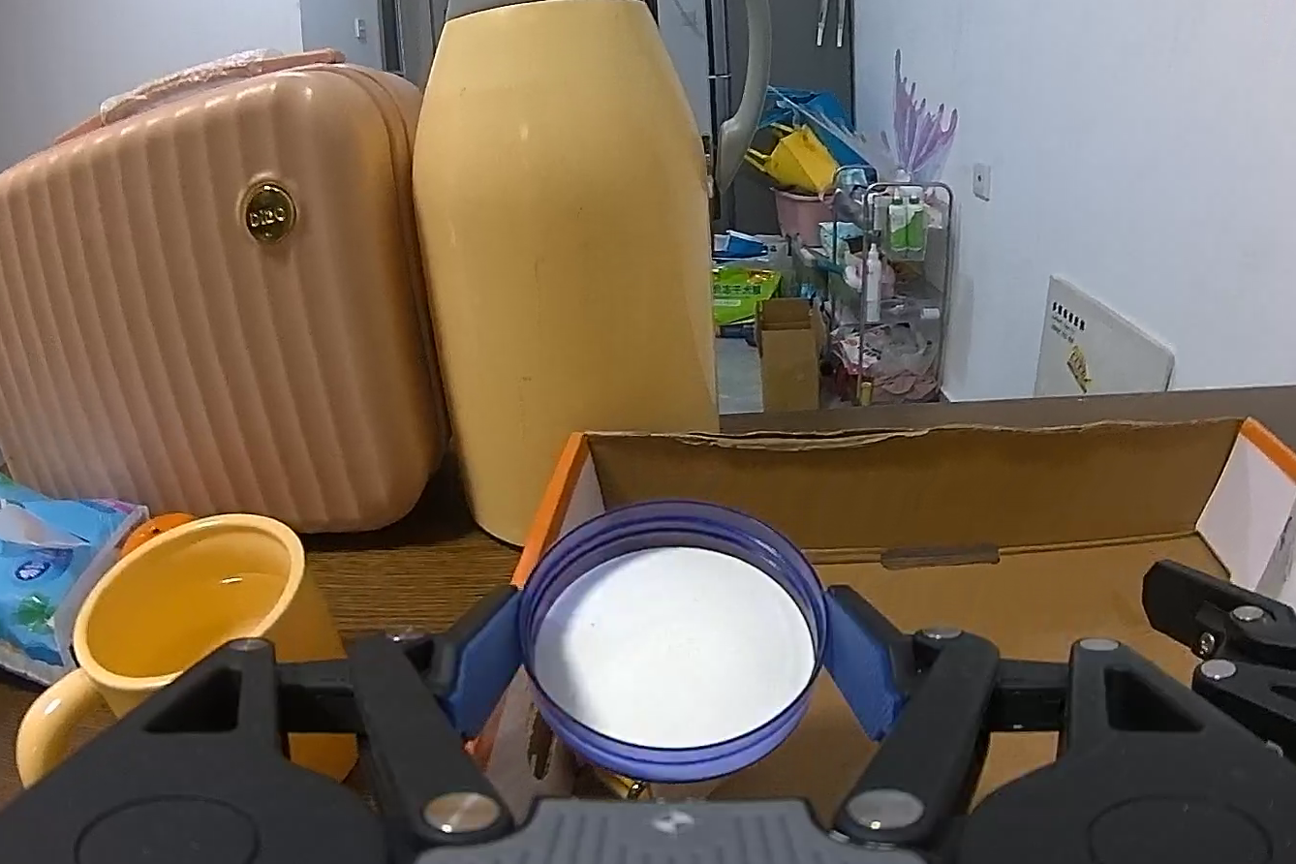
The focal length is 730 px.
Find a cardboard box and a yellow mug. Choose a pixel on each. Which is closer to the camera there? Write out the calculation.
Cardboard box: pixel (788, 330), depth ≈ 201.2 cm
Yellow mug: pixel (207, 583), depth ≈ 24.0 cm
Compare the depths: 24.0 < 201.2
Closer: yellow mug
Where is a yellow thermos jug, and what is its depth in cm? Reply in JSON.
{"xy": [563, 221], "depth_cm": 28.6}
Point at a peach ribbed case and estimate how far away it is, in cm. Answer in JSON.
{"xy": [170, 360], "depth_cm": 29.0}
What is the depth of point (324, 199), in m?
0.268
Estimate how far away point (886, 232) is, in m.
1.763
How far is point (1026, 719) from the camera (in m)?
0.091
